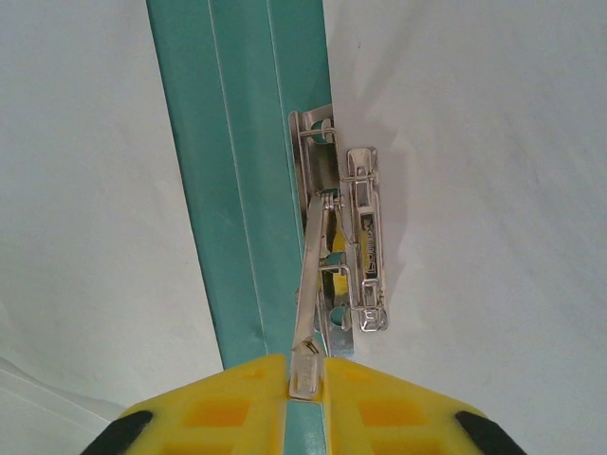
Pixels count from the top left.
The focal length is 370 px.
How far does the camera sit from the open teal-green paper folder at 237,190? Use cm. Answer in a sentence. The open teal-green paper folder at 237,190 sits 13.9 cm from the camera.
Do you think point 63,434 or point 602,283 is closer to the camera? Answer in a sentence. Of point 63,434 and point 602,283, nearest the camera position is point 602,283.
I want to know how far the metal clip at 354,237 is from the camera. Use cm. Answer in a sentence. In camera coordinates, the metal clip at 354,237 has a depth of 13.5 cm.
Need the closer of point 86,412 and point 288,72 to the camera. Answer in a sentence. Looking at point 86,412 and point 288,72, the camera sits closer to point 288,72.
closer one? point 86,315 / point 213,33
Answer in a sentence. Point 86,315 and point 213,33 differ in depth, and the closer of them is point 213,33.
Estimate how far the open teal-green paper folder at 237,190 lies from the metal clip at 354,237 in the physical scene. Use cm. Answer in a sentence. Between the metal clip at 354,237 and the open teal-green paper folder at 237,190, the distance is 4.6 cm.
